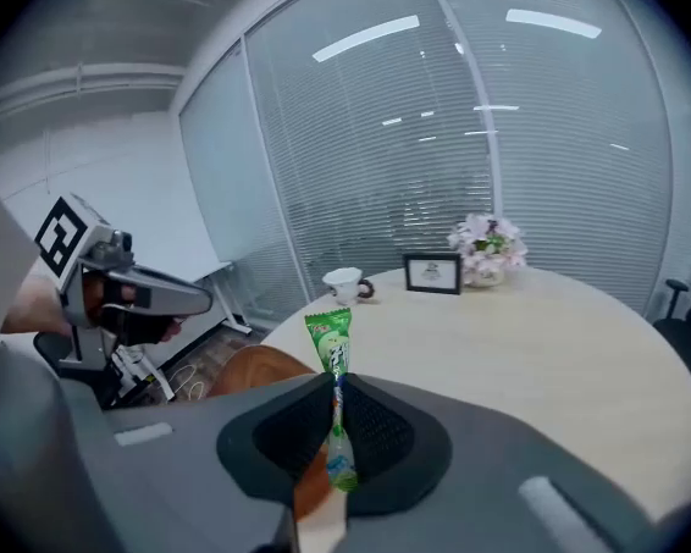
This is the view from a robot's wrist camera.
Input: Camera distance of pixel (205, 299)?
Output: 16 centimeters
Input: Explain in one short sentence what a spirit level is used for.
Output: A spirit level is used to check whether a surface is perfectly horizontal or vertical.
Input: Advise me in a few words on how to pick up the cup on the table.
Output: Grip its handle and keep it level.
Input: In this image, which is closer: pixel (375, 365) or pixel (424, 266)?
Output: Pixel (375, 365)
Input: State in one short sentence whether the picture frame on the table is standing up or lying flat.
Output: The picture frame is standing up.
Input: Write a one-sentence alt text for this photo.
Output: A gripper holds a slim wrapped snack near a round table in a room with glass walls and blinds.
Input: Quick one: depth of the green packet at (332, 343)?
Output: 12 centimeters
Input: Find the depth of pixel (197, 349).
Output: 164 centimeters
